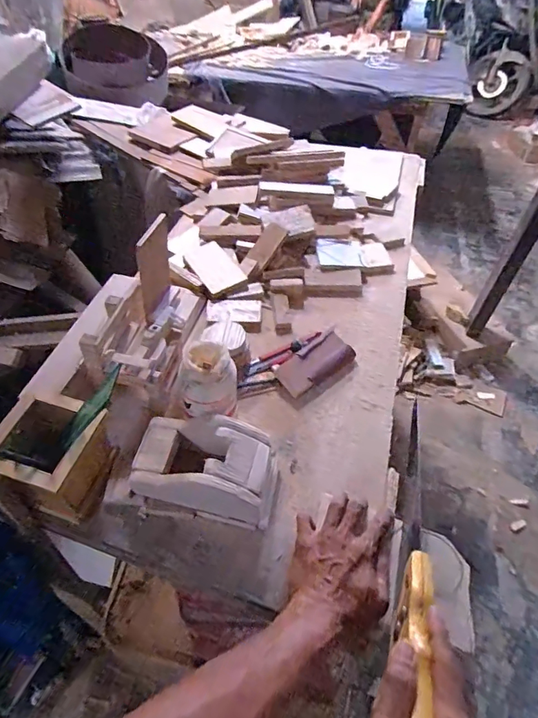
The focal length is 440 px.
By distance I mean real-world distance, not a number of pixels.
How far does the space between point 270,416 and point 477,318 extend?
139.5 cm

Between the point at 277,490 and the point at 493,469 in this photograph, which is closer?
the point at 277,490

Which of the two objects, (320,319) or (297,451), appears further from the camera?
(320,319)

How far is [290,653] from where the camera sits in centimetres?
41.8

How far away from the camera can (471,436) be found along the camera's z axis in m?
1.75

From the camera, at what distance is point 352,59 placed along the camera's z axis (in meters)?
2.28

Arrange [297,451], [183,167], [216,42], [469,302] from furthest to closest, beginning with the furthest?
1. [216,42]
2. [469,302]
3. [183,167]
4. [297,451]

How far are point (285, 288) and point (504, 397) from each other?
4.555 ft

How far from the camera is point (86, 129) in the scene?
1.18m

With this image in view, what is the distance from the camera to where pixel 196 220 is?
95.9 cm

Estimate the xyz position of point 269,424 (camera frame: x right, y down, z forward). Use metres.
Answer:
(-0.002, 0.093, 0.664)

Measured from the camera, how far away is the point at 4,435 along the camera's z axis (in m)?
0.51

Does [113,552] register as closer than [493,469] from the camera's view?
Yes

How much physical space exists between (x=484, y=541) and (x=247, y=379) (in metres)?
1.21

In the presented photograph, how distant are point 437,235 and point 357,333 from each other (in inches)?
85.98

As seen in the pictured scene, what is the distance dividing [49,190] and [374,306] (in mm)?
891

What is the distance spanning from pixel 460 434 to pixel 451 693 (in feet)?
4.94

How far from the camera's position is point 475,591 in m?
1.45

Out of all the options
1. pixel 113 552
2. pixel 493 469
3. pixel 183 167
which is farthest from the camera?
pixel 493 469

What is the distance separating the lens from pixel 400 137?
222.5 centimetres

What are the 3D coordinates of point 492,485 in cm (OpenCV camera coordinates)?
(76.9, 42.4, 164.7)

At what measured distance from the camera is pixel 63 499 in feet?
1.80

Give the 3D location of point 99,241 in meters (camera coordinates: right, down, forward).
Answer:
(-0.516, -0.361, 1.254)
